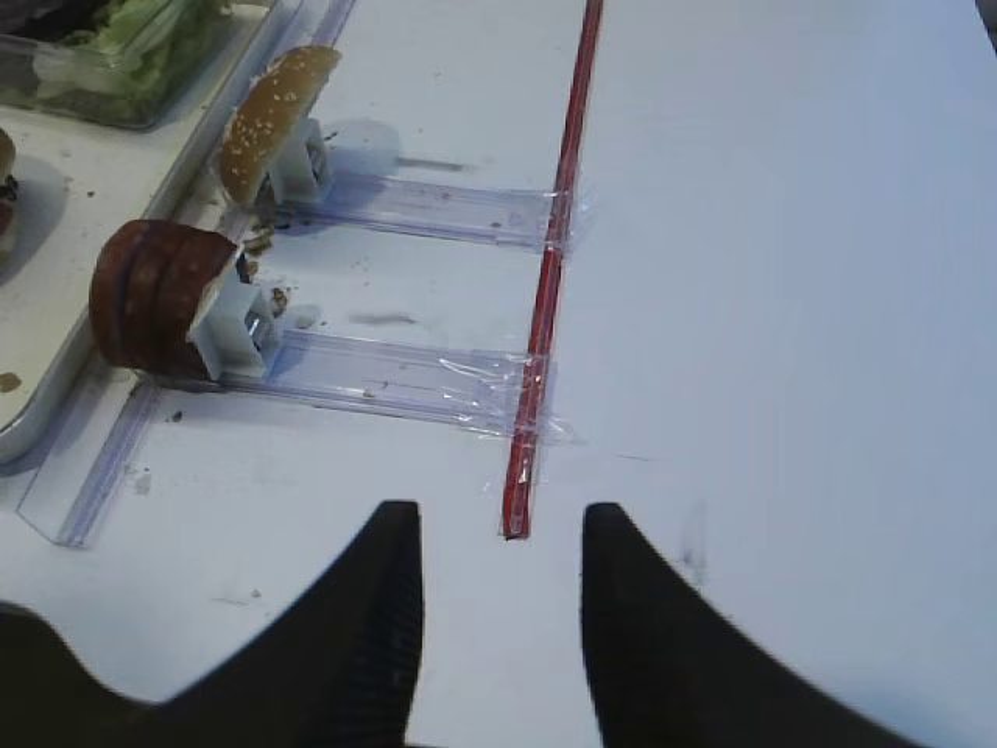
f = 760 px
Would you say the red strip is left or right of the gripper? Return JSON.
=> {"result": "right"}
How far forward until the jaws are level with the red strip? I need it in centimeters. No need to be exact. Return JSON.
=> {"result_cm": 29}
